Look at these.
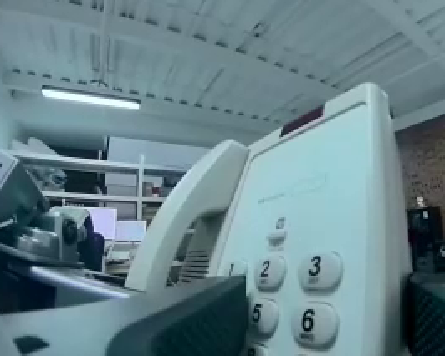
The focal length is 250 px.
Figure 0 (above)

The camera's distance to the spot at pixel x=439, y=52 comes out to 5.9 ft.
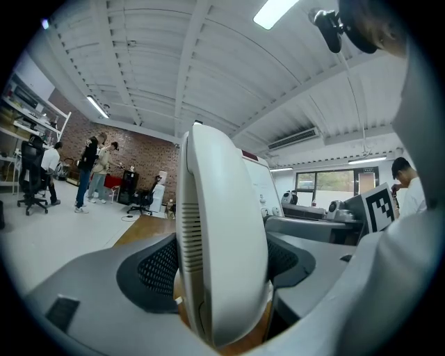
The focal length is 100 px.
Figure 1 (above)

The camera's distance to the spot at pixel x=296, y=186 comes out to 13.0 ft.
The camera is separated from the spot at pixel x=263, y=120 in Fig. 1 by 6.7 ft.
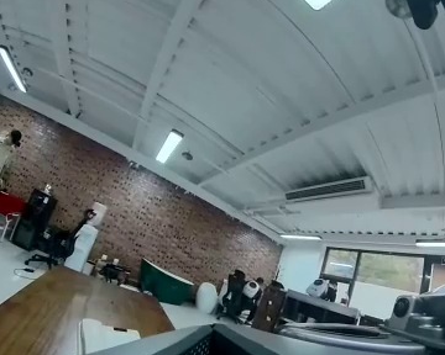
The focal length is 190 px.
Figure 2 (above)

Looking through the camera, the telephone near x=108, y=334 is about 0.8 ft away.
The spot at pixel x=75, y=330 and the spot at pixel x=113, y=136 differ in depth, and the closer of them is the spot at pixel x=75, y=330.
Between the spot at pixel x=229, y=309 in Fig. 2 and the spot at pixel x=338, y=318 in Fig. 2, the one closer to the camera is the spot at pixel x=338, y=318 in Fig. 2.
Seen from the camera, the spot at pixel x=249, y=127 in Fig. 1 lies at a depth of 7.2 ft.
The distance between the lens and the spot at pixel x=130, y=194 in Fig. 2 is 11.1 ft.
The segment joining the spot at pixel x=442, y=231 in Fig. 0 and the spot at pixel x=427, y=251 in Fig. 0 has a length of 1.3 ft.
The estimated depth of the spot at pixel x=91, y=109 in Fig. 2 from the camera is 9.6 ft.
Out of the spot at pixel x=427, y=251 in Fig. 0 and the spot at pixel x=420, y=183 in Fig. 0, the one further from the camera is the spot at pixel x=420, y=183 in Fig. 0.
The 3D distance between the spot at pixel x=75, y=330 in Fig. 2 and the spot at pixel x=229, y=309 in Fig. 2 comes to 12.1 ft.
